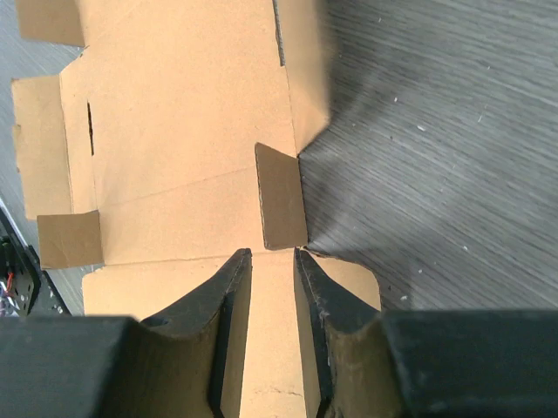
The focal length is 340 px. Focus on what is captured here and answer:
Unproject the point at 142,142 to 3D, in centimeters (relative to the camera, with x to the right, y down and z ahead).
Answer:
(-12.4, -6.7, 32.2)

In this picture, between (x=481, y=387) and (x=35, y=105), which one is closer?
(x=481, y=387)

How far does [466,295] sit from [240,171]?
162 millimetres

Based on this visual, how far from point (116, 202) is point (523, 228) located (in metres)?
0.340

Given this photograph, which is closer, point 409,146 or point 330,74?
point 409,146

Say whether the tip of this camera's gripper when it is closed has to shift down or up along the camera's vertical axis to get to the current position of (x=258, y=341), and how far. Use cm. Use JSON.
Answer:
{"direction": "down", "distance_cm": 7.5}

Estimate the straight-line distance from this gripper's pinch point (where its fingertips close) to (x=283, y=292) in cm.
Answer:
8.9

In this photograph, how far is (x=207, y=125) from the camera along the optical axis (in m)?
0.269

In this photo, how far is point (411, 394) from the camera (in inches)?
1.20

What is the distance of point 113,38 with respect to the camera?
34.7 cm

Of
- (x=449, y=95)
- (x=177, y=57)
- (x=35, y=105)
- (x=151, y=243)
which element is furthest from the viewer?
(x=35, y=105)

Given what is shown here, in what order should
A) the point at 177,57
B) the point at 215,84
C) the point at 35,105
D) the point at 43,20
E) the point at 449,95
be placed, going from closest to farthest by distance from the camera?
the point at 449,95 → the point at 215,84 → the point at 177,57 → the point at 43,20 → the point at 35,105

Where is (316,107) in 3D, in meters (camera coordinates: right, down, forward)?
(0.026, -0.066, 0.213)

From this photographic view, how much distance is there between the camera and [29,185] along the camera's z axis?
0.413 m

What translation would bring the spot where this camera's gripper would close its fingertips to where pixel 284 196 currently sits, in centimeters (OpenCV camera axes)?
(0.8, -2.7, 4.7)

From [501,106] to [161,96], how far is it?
0.845 feet

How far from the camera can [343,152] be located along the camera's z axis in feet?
0.667

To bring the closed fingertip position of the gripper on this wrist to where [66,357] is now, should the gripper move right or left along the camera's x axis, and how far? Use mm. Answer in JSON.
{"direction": "left", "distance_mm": 18}

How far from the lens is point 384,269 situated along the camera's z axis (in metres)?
0.191

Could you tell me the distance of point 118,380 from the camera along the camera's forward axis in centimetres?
3.5

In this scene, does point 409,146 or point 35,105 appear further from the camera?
point 35,105

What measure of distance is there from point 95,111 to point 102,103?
0.016m

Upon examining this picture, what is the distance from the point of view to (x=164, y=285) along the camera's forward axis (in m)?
0.308

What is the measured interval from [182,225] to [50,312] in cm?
30.7

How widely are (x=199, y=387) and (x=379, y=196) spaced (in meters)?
0.154

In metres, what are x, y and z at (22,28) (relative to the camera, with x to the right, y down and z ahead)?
(-0.254, -0.186, 0.342)

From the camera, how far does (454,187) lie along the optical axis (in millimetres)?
169
